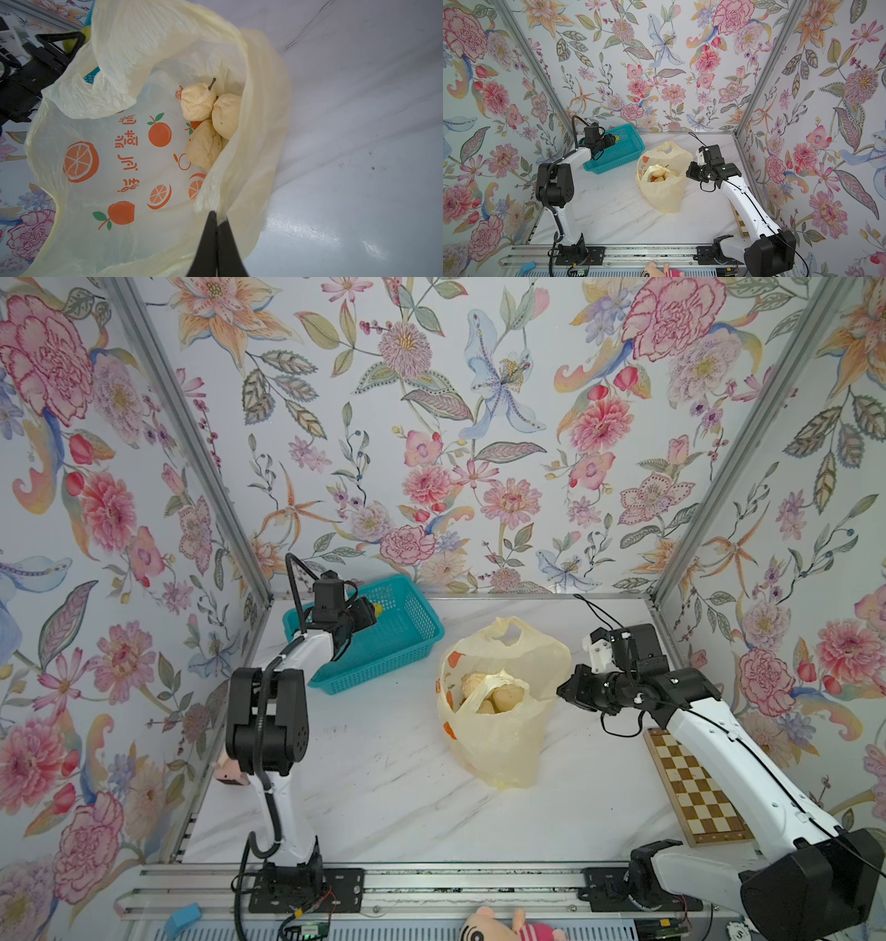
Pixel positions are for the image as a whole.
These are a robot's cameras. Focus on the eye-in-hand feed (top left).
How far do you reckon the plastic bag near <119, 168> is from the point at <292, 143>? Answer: 10.7 inches
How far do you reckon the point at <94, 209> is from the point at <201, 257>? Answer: 8.7 inches
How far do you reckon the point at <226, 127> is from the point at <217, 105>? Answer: 1.4 inches
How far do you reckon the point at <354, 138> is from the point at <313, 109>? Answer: 2.4 inches
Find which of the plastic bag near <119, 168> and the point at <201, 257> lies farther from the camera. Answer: The plastic bag near <119, 168>
